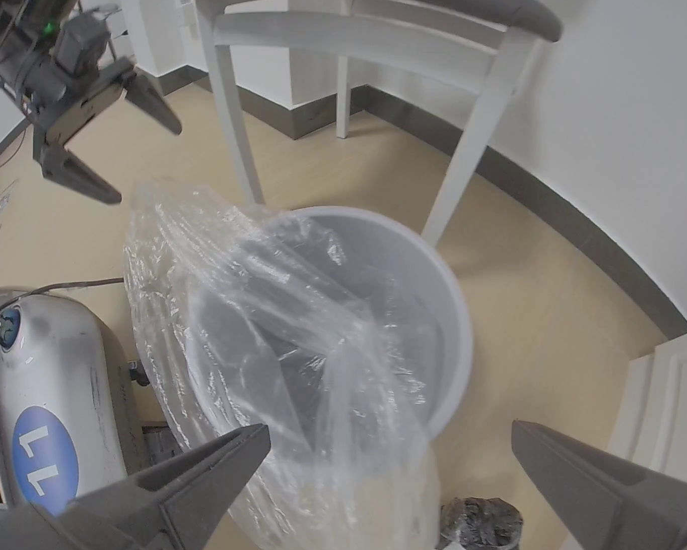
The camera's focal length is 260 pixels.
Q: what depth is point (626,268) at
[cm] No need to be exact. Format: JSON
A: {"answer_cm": 45}
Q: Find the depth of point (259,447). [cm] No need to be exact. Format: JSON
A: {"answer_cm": 8}
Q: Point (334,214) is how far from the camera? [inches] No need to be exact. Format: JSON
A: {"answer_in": 10}
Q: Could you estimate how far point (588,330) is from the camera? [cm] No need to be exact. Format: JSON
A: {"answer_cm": 43}
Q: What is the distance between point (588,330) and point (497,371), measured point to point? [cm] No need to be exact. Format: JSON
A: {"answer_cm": 29}
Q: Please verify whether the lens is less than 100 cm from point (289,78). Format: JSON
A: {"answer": true}
